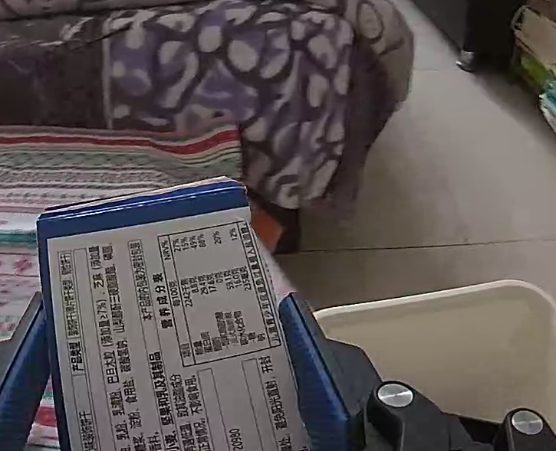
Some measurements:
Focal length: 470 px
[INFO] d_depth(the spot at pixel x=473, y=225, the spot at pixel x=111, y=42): 286 mm.
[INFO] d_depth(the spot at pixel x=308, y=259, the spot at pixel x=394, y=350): 363 mm.
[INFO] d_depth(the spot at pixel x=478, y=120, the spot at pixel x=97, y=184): 555 mm.
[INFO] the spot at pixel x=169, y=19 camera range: 472 mm.
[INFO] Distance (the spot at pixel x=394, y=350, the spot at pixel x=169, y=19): 399 mm.
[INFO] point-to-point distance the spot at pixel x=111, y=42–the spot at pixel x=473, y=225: 620 mm.
